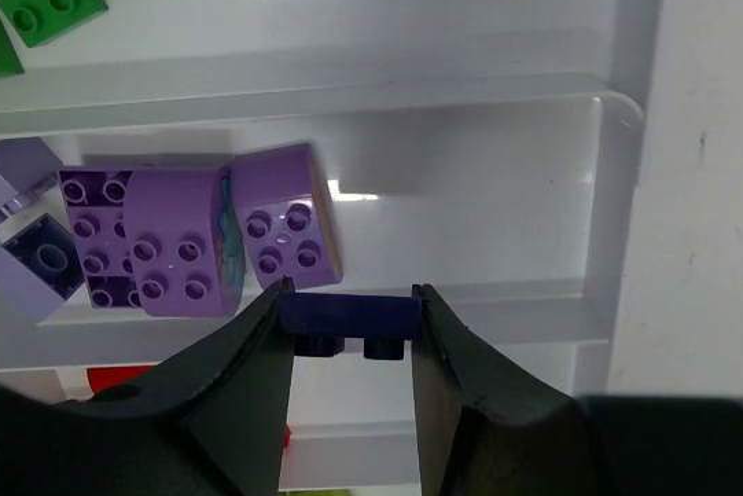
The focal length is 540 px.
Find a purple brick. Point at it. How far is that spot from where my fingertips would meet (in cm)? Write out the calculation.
Where the fingertips would meet: at (354, 291), depth ~ 14.9 cm
Purple brick: at (278, 186), depth ~ 20.6 cm
Forward = object depth - fingertip depth = 20.6 - 14.9 = 5.7 cm
Right of the fingertips ~ -3.1 cm
Down from the fingertips ~ -3.3 cm
Straight-line distance = sqrt(forward**2 + right**2 + down**2) = sqrt(5.7**2 + (-3.1)**2 + (-3.3)**2) = 7.3 cm
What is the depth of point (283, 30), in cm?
20.0
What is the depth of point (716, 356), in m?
0.263
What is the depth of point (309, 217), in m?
0.207
